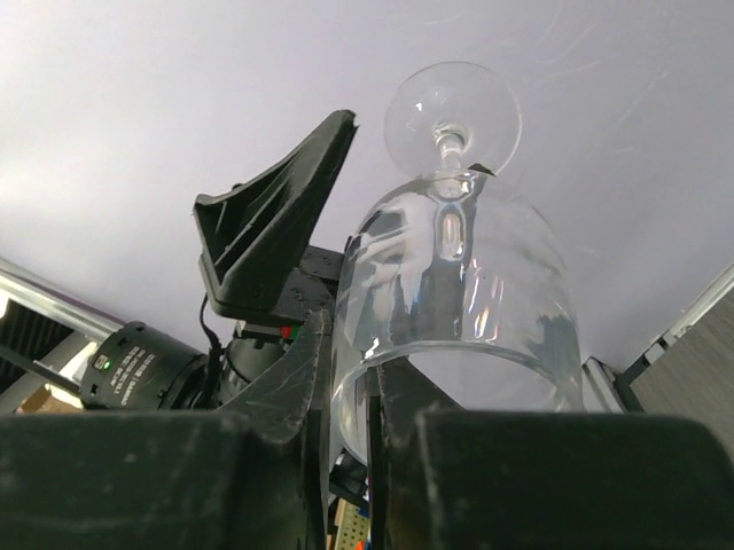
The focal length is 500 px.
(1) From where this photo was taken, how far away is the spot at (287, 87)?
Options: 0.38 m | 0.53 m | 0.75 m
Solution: 0.53 m
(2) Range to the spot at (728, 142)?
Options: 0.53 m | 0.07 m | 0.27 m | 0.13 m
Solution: 0.53 m
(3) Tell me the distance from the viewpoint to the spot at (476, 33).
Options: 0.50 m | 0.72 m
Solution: 0.50 m
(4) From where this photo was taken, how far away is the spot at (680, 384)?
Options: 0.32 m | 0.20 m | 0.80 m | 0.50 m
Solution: 0.50 m
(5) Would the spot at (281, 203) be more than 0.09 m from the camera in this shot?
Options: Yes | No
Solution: Yes
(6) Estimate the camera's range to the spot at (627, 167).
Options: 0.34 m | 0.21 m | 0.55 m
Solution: 0.55 m
